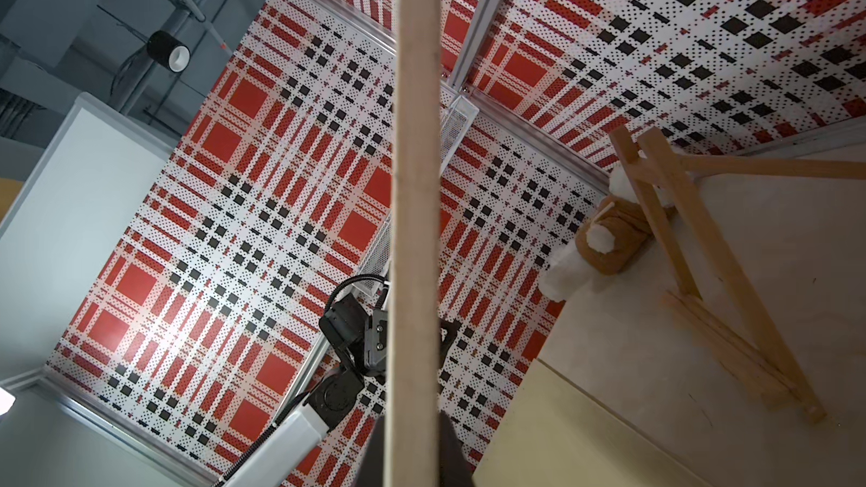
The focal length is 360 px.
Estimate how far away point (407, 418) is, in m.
0.063
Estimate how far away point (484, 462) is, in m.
0.756
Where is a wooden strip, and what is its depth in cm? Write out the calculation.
Position in the image: (691, 207)
Endpoints: (647, 131), (816, 421)
Span in pixels = √((816 - 647)² + (421 - 131)²) = 336 px
True span ≈ 27.6 cm
Depth = focal length × true span / span in pixels = 360 × 27.6 / 336 = 29.6 cm
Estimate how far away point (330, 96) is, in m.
0.854
